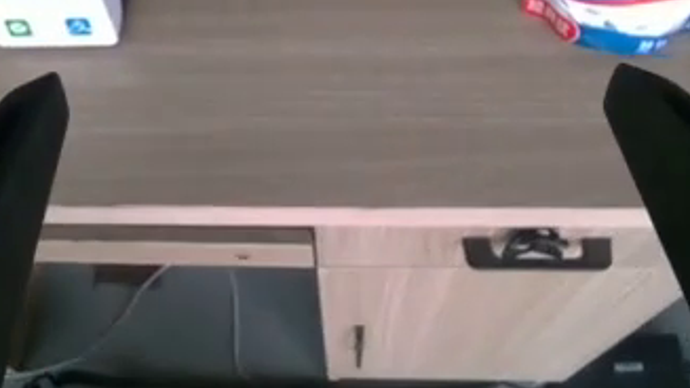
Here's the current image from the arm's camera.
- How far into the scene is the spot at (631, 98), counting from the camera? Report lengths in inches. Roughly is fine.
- Roughly 5 inches.
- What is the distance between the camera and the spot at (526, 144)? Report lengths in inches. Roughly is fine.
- Approximately 19 inches.
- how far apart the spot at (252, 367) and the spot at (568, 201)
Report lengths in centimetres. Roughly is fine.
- About 75 centimetres apart.
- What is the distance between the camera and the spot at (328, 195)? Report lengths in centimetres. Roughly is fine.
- Roughly 45 centimetres.
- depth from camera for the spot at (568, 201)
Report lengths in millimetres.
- About 457 millimetres from the camera.
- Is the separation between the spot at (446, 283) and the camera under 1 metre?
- yes
